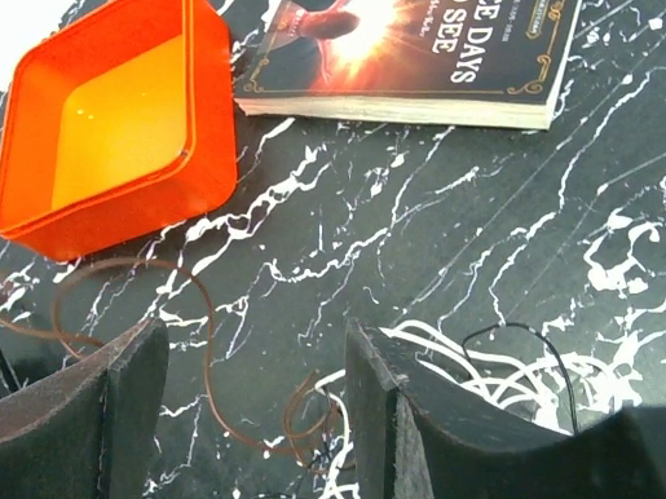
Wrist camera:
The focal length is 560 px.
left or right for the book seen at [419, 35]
right
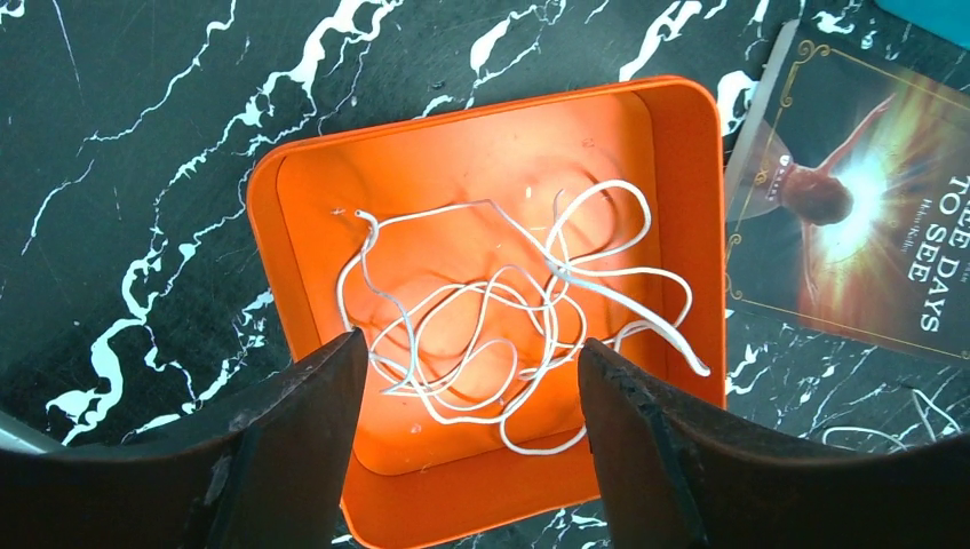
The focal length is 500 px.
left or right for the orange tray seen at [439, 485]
left
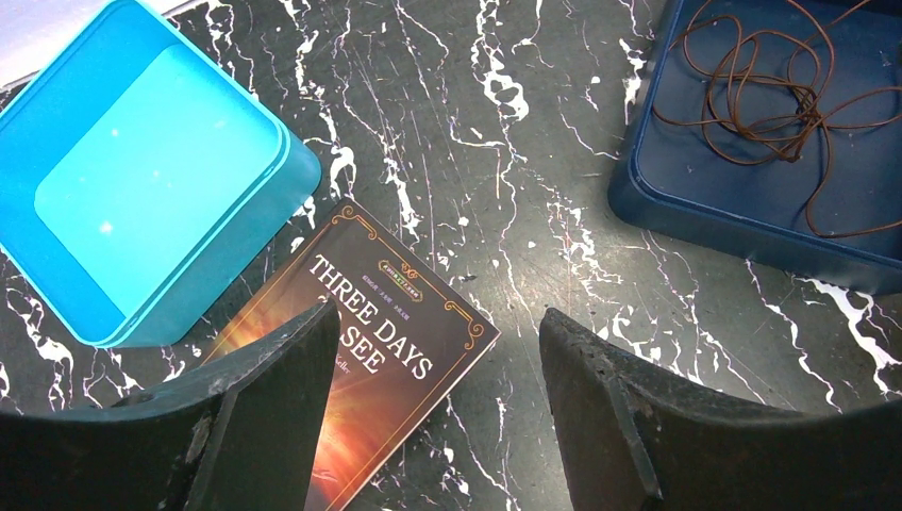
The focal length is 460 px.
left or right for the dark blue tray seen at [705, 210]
right
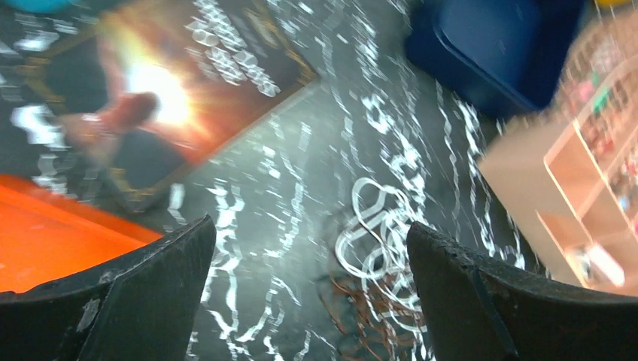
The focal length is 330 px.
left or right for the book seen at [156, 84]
left
